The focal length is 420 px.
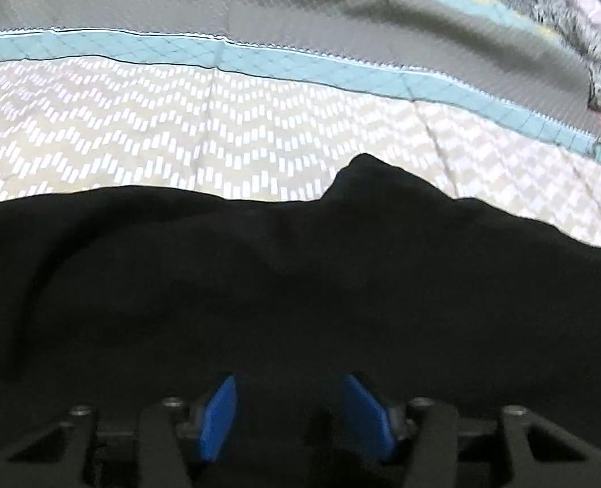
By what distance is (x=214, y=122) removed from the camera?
1.157 ft

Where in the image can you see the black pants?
(264,303)

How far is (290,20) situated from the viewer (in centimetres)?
54.6

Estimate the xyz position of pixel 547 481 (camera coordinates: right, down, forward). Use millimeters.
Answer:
(44, 40, 56)

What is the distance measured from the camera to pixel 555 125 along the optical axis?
571mm

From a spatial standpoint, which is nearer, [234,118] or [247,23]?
[234,118]

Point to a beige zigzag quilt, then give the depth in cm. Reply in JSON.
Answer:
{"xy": [59, 139], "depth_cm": 29.7}

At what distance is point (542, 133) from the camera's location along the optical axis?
527mm

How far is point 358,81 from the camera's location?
0.462 metres

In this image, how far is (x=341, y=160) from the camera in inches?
14.04

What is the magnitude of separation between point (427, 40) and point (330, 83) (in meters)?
0.295

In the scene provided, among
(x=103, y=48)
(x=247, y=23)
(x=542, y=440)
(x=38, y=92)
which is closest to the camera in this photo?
(x=542, y=440)

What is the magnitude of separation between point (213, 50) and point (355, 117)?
191mm

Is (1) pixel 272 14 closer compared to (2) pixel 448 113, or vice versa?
(2) pixel 448 113

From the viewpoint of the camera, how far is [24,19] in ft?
1.426

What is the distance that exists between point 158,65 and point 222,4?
0.705 feet

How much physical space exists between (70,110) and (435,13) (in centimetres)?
58.8

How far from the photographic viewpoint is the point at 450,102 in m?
0.485

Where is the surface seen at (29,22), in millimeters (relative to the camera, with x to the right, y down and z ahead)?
(-369, -318, 435)
